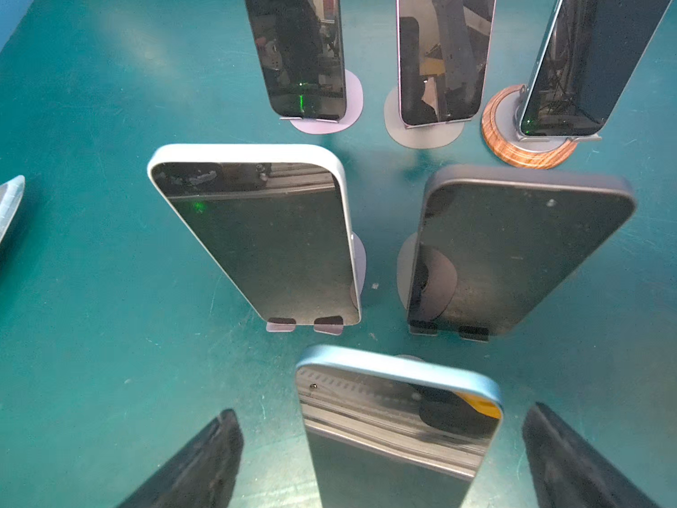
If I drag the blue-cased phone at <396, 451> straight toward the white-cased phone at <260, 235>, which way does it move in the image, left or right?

left

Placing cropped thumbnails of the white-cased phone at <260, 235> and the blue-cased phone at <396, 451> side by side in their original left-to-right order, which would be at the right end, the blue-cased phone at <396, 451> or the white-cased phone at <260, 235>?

the blue-cased phone

